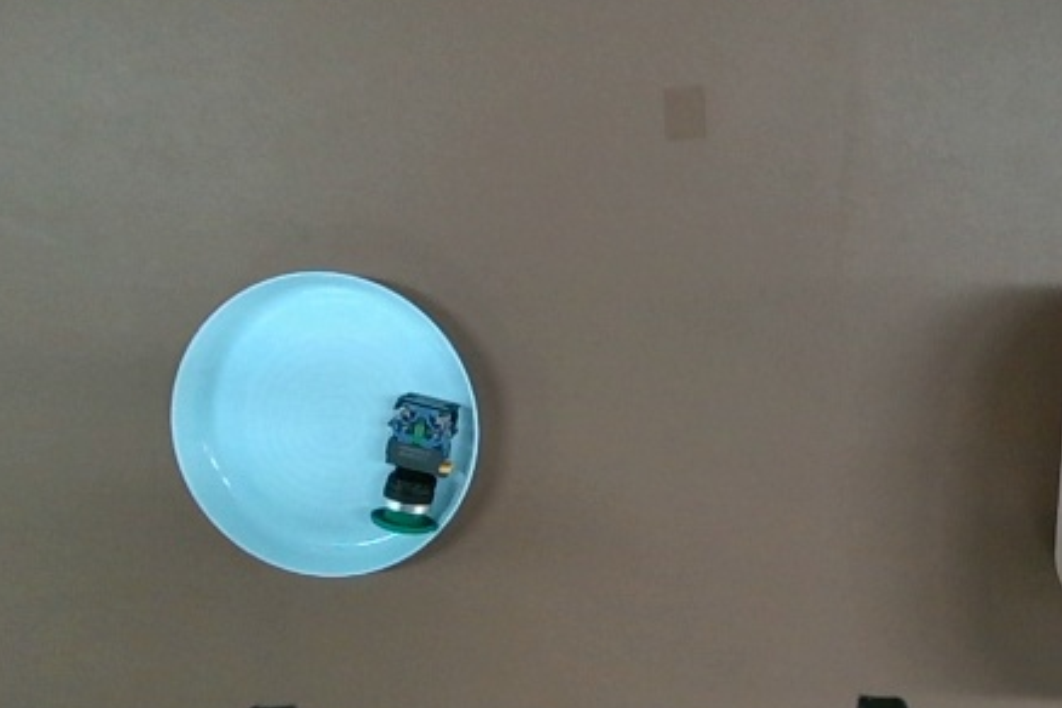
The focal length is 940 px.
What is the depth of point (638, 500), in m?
0.573
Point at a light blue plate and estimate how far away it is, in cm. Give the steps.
Pixel: (297, 415)
Edges: (170, 424), (478, 424)
Apparent size = 478 − 170 = 308 px
Actual size ≈ 18.6 cm
Depth = focal length × actual size / apparent size = 940 × 18.6 / 308 = 56.8 cm
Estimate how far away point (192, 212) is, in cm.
55.8
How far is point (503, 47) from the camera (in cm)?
53.9
